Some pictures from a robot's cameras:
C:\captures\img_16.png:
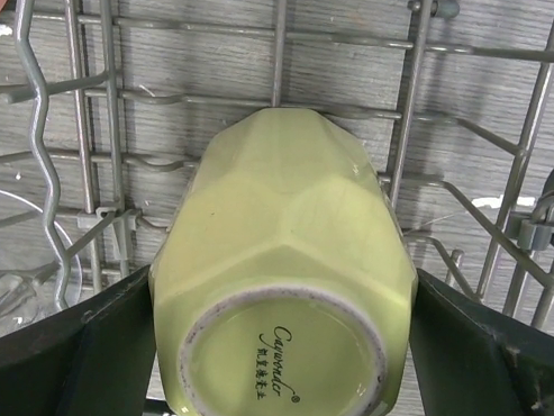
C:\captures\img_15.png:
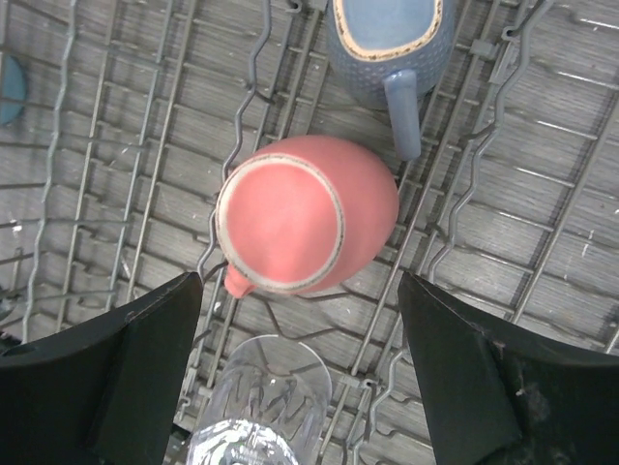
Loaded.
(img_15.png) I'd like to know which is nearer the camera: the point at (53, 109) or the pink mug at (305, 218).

the pink mug at (305, 218)

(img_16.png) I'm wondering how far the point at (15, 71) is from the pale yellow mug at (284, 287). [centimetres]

about 17.0 centimeters

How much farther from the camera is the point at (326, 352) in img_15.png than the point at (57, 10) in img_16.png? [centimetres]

9.7 centimeters

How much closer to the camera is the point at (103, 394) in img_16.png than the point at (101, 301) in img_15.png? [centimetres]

21.2 centimeters

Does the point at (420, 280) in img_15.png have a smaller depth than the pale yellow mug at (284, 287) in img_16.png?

no

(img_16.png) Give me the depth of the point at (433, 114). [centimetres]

about 19.2 centimeters

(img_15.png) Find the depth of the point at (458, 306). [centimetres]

about 10.4 centimeters

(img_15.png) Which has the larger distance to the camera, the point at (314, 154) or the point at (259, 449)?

the point at (259, 449)

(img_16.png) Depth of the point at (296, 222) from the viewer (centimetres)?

about 10.0 centimeters

